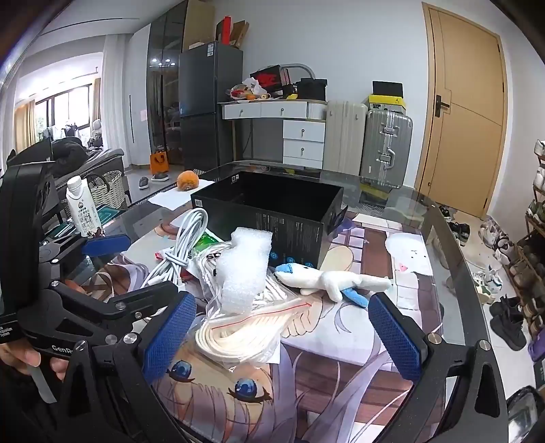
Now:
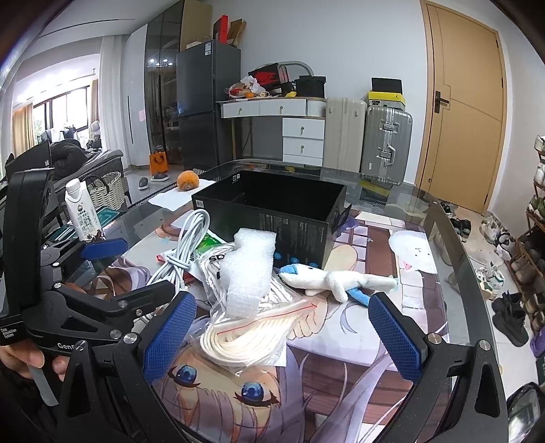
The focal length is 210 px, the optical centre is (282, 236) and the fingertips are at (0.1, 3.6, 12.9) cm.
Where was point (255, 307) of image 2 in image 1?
[249, 304]
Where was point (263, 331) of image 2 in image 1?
[257, 328]
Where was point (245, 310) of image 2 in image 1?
[240, 306]
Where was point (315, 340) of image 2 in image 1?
[309, 339]
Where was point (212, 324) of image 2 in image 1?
[207, 320]
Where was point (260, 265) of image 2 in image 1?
[255, 263]
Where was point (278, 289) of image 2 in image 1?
[273, 287]
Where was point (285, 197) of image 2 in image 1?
[283, 198]
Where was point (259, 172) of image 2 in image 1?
[259, 173]
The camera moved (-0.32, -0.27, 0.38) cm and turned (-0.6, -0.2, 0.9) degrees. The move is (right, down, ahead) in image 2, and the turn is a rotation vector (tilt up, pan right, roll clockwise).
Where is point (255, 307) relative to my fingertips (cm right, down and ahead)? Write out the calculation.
In image 1: (249, 304)
Lens distortion: small
With the camera's turn undone = (249, 304) rotated by (0.6, 0.2, -0.9) degrees = (251, 302)
Disparity in y = 302 - 307 = -5 px, too small to triangulate
Depth by eye ≈ 13.5 cm
Right of the camera ≈ -1.8 cm
Down from the camera ≈ 4.8 cm
Offset = (right, down, depth) - fingertips = (-1.8, 4.8, 13.5) - (0.1, 3.6, 12.9) = (-1.9, 1.2, 0.6) cm
Would closing now pinch that exact spot? maybe
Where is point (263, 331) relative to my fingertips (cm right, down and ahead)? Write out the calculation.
In image 1: (257, 328)
Lens distortion: small
With the camera's turn undone = (257, 328) rotated by (0.6, 0.2, -0.9) degrees = (259, 326)
Disparity in y = 326 - 331 = -5 px, too small to triangulate
Depth by eye ≈ 14.7 cm
Right of the camera ≈ -1.5 cm
Down from the camera ≈ 7.2 cm
Offset = (right, down, depth) - fingertips = (-1.5, 7.2, 14.7) - (0.1, 3.6, 12.9) = (-1.6, 3.6, 1.8) cm
Would closing now pinch that exact spot? no
